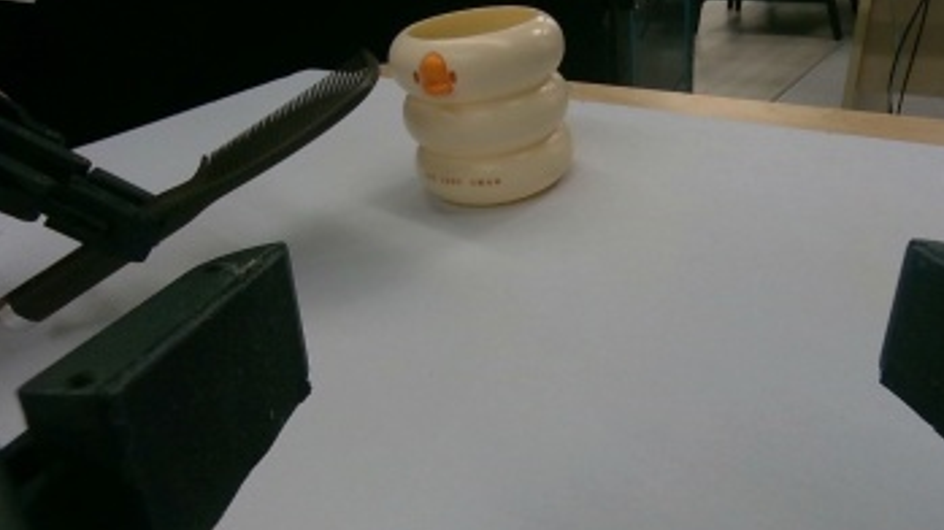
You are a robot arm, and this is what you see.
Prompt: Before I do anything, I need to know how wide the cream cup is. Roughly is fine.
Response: approximately 10 cm

